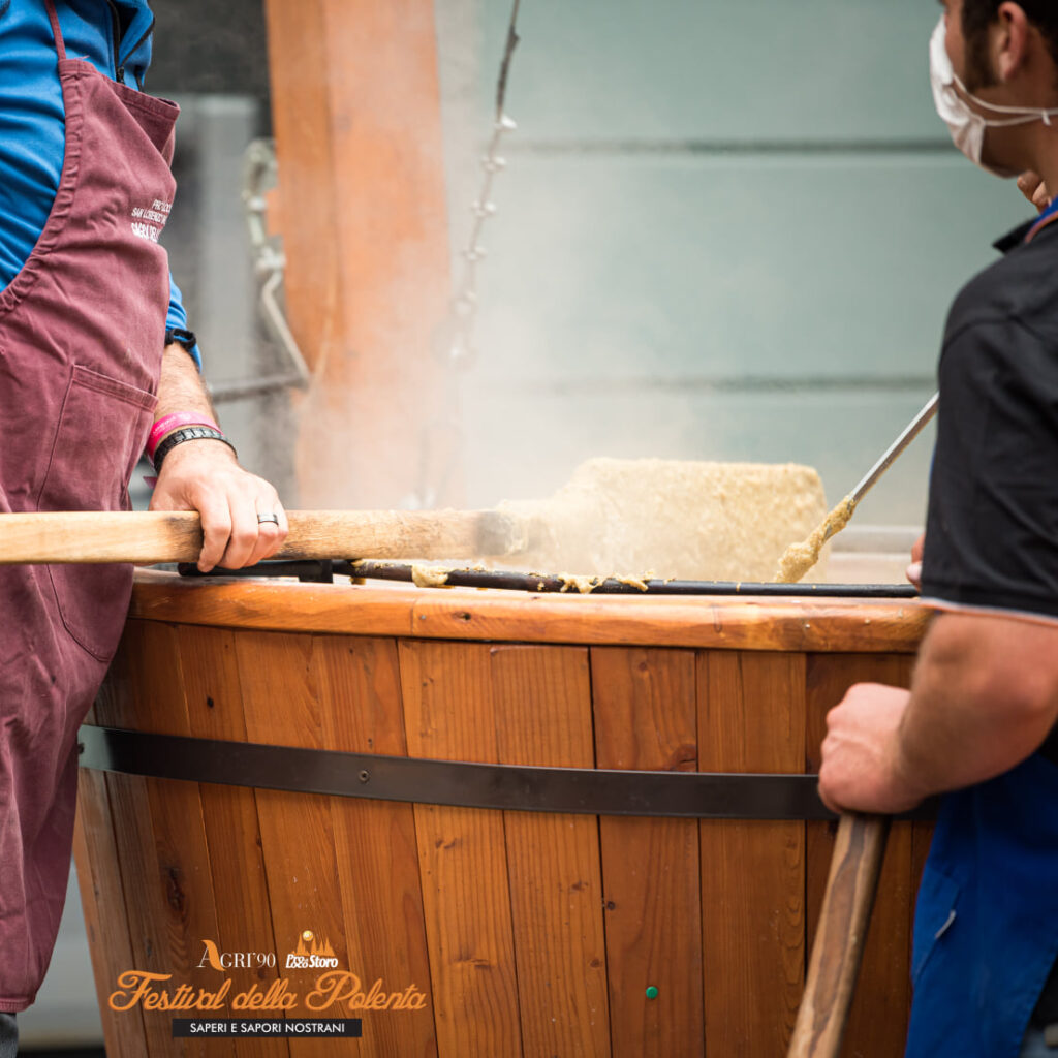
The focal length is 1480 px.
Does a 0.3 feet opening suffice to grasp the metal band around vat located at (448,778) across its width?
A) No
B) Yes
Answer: B
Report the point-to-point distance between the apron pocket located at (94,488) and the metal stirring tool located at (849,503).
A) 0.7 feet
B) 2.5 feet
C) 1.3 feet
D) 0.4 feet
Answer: B
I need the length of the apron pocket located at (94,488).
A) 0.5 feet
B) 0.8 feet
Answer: B
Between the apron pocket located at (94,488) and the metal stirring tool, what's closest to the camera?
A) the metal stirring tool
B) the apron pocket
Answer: B
